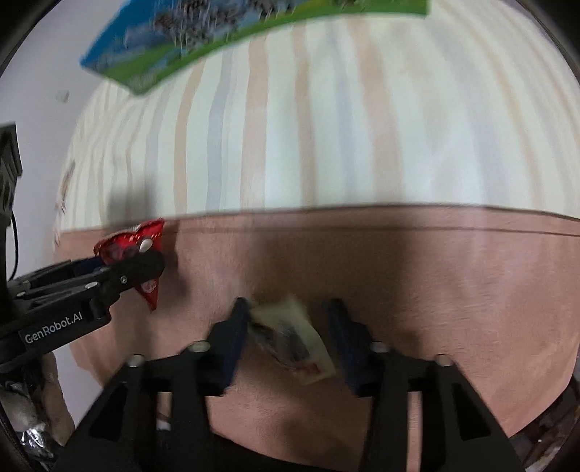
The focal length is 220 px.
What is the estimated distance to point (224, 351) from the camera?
74 mm

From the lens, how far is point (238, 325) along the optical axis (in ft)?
0.30

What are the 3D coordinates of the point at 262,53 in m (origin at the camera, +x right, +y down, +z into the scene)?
(-0.020, -0.149, 0.125)

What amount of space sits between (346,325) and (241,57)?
20.4 centimetres

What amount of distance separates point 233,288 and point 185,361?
0.07m

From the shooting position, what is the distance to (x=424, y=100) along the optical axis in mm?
89

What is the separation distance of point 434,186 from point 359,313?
79 mm

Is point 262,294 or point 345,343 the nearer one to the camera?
point 345,343

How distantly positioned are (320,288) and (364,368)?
54 mm

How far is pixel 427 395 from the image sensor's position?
0.06 metres

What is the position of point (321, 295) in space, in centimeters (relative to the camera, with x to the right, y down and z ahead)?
(1.8, 2.8, 11.6)

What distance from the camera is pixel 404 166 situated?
99mm

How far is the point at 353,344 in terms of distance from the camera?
7.8 centimetres

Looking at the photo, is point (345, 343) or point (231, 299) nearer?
point (345, 343)

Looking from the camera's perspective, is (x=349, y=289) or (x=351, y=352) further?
(x=349, y=289)

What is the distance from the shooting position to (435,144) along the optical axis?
92 mm

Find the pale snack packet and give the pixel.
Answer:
(290, 336)

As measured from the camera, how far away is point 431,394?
0.05m
